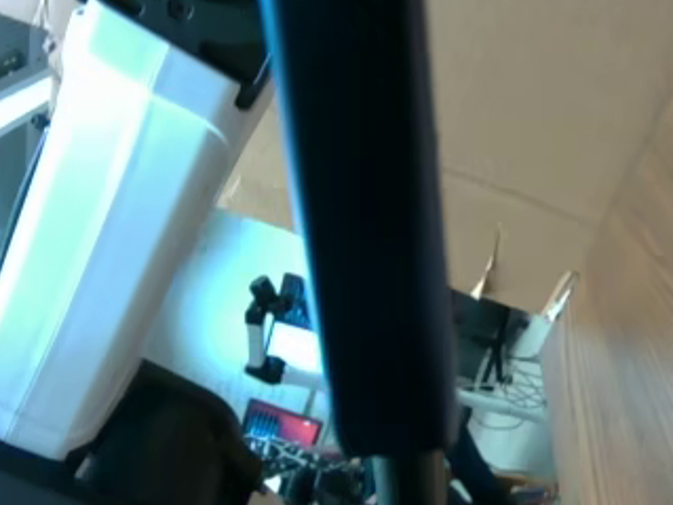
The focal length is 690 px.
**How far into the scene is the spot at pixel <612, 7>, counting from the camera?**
around 698 millimetres

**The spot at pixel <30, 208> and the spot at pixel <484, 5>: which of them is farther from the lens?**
the spot at pixel <484, 5>

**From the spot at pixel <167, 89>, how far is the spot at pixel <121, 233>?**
around 54 millimetres

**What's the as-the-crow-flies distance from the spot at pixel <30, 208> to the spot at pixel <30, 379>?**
around 69 millimetres

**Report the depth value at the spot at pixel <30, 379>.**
around 273 millimetres

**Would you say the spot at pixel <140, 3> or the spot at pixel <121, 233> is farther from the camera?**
the spot at pixel <121, 233>

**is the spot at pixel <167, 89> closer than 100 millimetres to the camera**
nope

